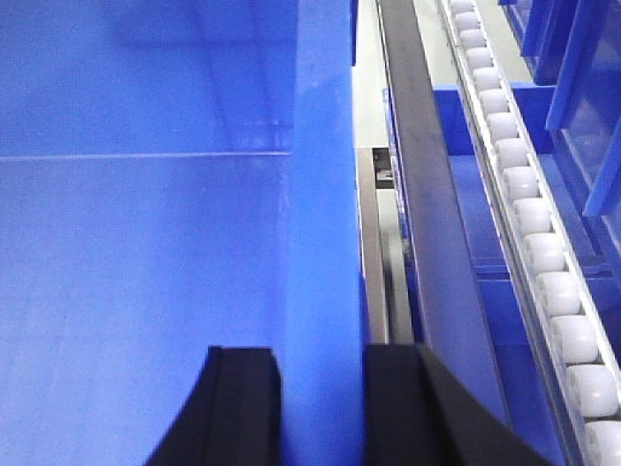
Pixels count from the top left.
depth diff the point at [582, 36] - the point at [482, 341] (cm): 12.7
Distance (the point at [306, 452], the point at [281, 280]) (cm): 21.6
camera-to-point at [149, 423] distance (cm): 26.2
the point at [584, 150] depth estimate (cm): 48.3
